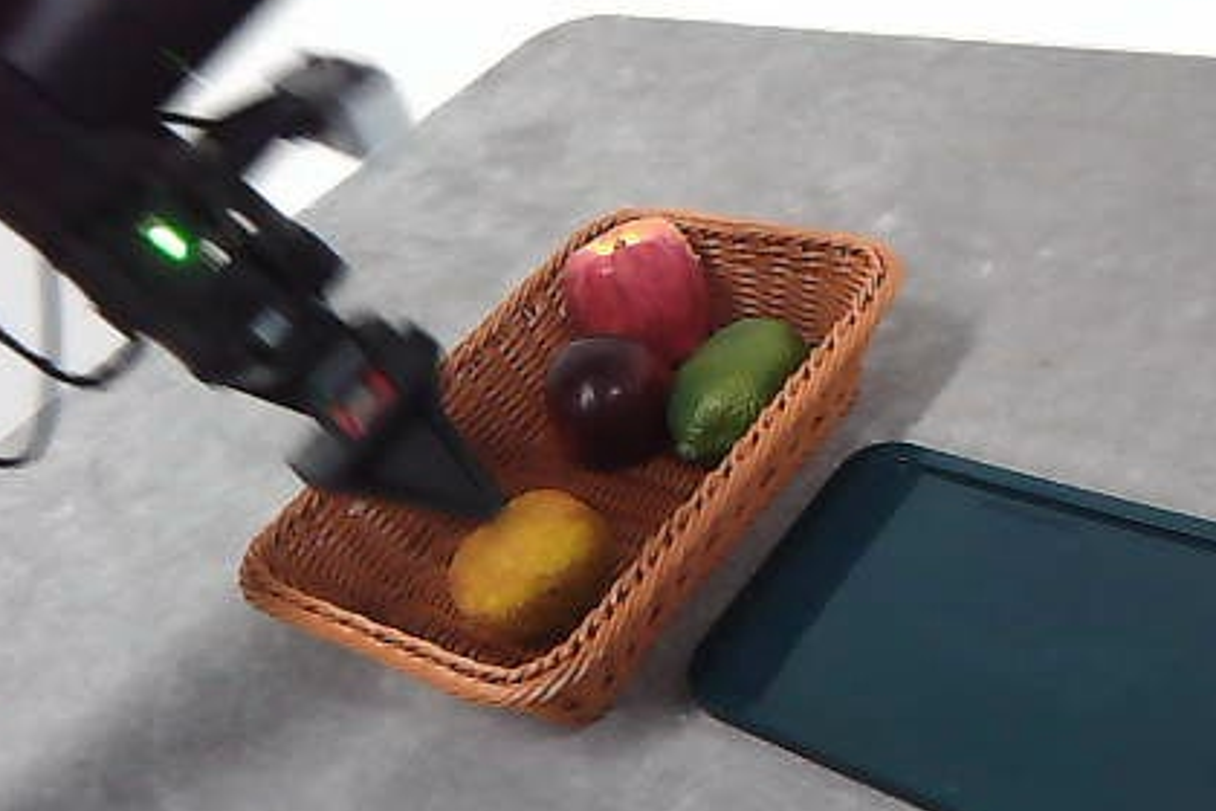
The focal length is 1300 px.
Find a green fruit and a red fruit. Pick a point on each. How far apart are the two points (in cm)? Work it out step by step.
Green fruit: pixel (745, 360), depth ≈ 58.6 cm
Red fruit: pixel (635, 279), depth ≈ 62.4 cm
Offset in the image plane ≈ 6.9 cm
Depth offset = 62.4 - 58.6 = 3.8 cm
Total distance = sqrt(offset in the image plane^2 + depth offset^2) = sqrt(6.9^2 + 3.8^2) = 7.9 cm
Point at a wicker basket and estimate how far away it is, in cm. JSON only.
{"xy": [345, 569], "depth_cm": 58.8}
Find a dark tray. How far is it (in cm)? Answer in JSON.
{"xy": [1113, 685], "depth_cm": 48.8}
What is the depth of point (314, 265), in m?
0.451
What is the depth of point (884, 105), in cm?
84.1
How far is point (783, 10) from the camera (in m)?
0.947
